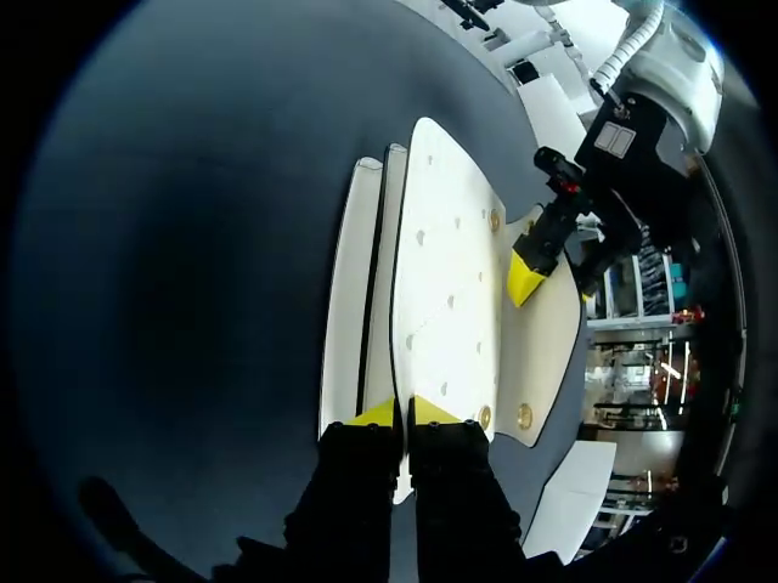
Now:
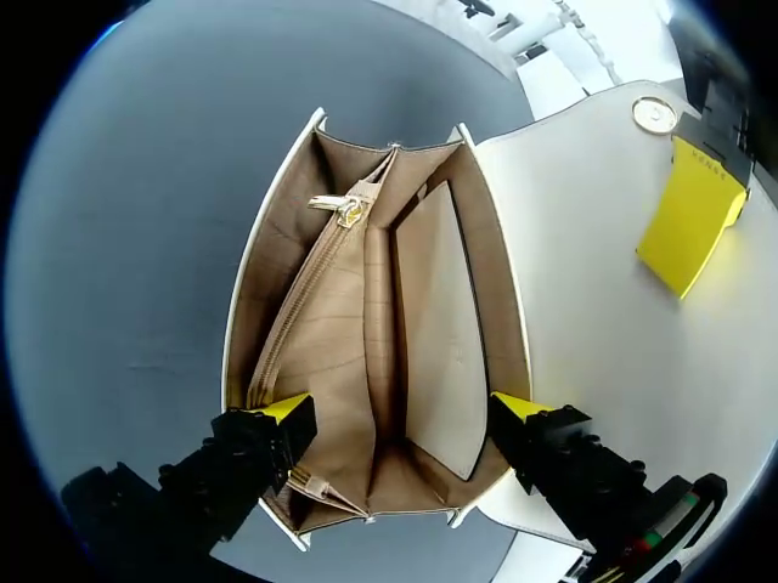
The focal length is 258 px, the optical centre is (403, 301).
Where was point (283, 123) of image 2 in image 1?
[378, 109]
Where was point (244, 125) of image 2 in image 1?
[343, 100]
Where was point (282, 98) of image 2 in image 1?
[371, 85]
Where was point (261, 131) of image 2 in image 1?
[361, 111]
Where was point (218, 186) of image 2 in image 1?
[326, 153]
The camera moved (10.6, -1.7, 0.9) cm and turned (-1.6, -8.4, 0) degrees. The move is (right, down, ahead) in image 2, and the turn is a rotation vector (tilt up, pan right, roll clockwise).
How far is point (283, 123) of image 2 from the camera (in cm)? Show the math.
Same point in image 1: (378, 109)
Lens distortion: too large to triangulate
Depth by eye ≈ 16.3 cm
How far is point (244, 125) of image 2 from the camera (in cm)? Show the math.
Same point in image 1: (343, 100)
Lens distortion: too large to triangulate
Depth by eye ≈ 14.5 cm
